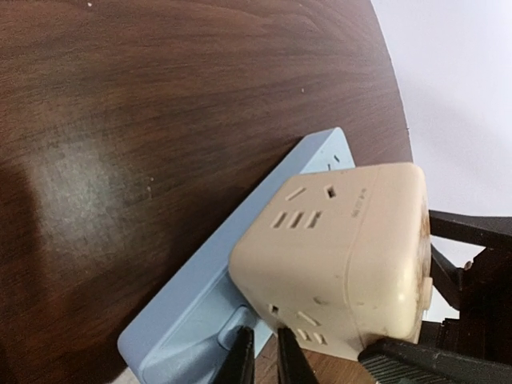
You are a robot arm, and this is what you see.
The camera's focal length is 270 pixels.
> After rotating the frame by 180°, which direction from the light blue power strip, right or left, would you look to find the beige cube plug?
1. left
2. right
1
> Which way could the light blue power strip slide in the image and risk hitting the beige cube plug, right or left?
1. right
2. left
1
